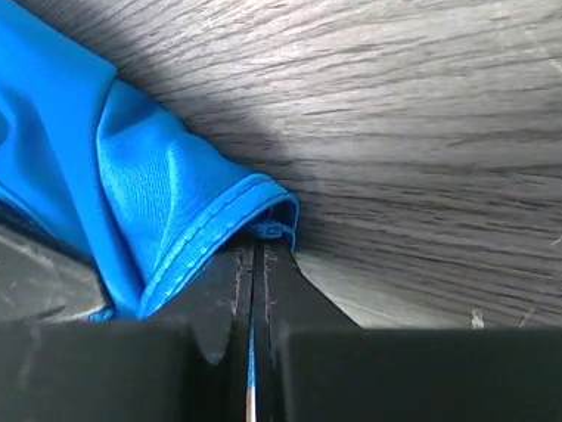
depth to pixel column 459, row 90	0.090 metres.
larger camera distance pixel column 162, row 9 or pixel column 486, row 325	Pixel column 162, row 9.
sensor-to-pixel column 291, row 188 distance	0.139 metres.
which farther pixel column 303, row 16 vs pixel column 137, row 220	Pixel column 137, row 220.
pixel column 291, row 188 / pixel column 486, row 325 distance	0.054 metres.
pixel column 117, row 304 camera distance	0.158 metres.
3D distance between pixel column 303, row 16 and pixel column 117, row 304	0.093 metres.
